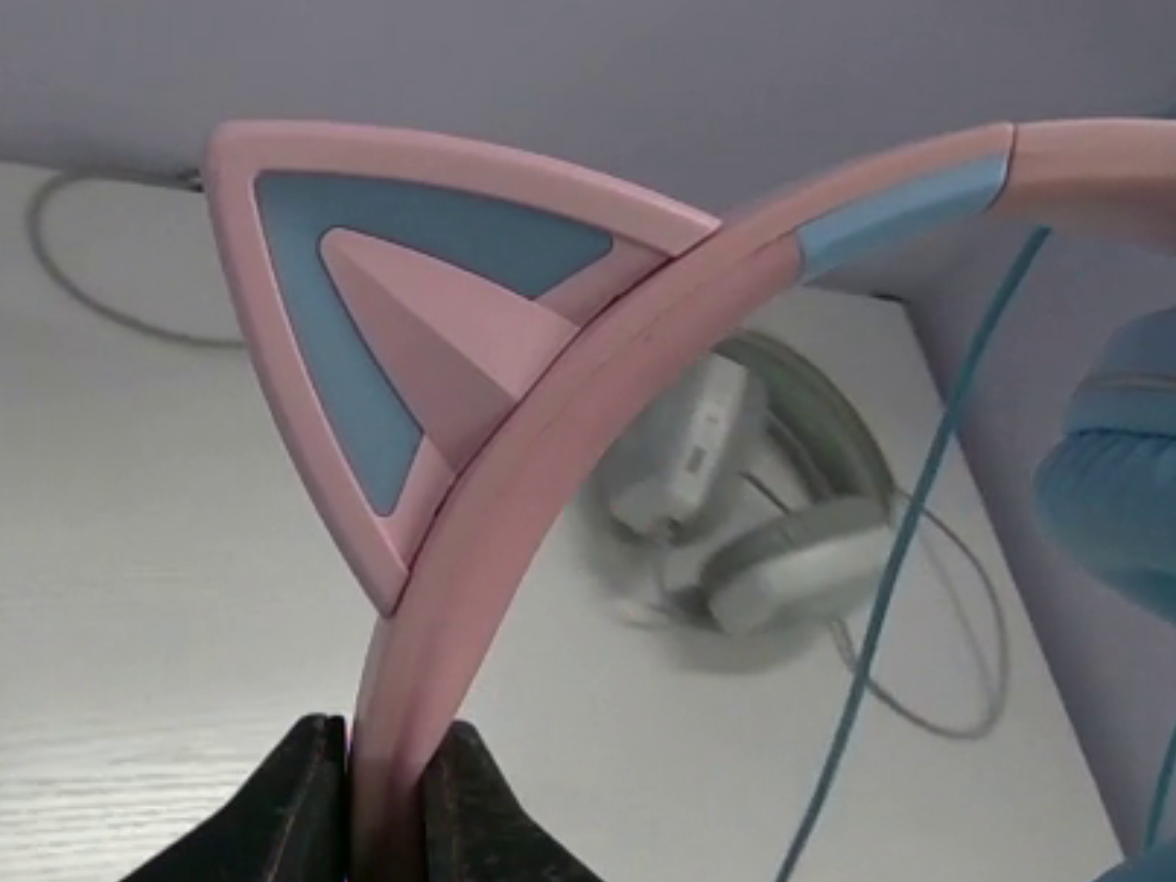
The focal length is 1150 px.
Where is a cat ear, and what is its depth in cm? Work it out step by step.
Location: (392, 308)
Endpoints: (217, 132), (524, 393)
Apparent span = √((524 - 217)² + (393 - 132)²) = 403 px
Actual span ≈ 4.0 cm
Depth = focal length × actual span / apparent span = 1150 × 4.0 / 403 = 11.4 cm
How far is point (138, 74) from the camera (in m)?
0.53
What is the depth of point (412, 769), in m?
0.12
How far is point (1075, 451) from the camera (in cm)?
14.0
